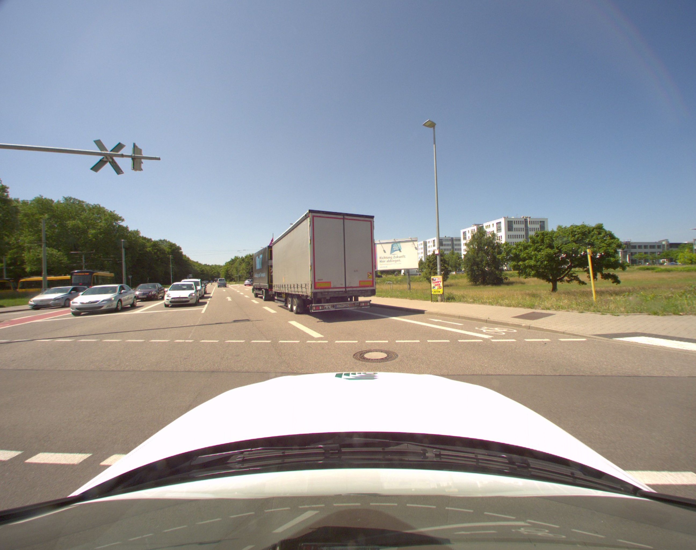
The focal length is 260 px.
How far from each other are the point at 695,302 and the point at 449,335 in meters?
7.41

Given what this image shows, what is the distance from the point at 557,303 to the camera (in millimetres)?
8892

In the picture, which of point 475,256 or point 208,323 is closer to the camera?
point 208,323

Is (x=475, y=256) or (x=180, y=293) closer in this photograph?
(x=180, y=293)

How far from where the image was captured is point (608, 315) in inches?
283

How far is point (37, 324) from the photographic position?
10606 millimetres

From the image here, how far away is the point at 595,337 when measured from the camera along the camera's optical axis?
5.63 m

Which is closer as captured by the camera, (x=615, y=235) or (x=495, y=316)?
(x=495, y=316)

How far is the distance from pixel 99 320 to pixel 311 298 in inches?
354

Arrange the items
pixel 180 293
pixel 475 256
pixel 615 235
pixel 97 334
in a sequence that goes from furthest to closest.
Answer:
pixel 475 256
pixel 615 235
pixel 180 293
pixel 97 334

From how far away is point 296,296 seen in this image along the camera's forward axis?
37.3ft

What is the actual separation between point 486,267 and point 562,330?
5523 centimetres

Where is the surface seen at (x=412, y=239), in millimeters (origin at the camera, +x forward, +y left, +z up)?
(33958, -7799, 4334)

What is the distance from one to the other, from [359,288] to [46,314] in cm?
1877

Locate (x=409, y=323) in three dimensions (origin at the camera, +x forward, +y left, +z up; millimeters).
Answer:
(8245, -1803, -1551)

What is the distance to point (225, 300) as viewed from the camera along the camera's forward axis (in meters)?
20.5

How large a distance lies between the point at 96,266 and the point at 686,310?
94825 millimetres

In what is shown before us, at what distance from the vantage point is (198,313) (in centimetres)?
1244

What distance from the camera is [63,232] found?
60.6m

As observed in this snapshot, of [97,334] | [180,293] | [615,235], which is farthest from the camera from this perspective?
[615,235]

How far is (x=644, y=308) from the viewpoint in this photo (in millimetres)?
7313

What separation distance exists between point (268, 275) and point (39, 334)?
32.1 ft

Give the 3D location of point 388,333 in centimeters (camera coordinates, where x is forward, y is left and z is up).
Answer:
(670, -93, -154)
